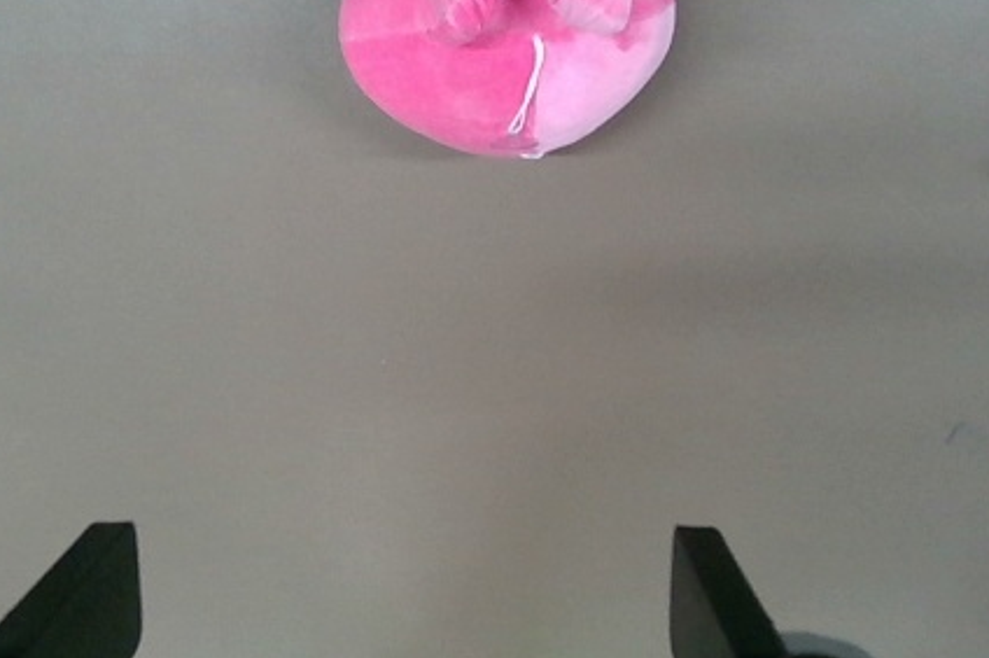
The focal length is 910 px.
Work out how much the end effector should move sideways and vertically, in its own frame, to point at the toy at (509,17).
3.4 cm to the right, then 14.8 cm up
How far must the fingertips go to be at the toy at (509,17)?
~34.2 cm
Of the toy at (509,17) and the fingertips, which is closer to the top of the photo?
the toy at (509,17)
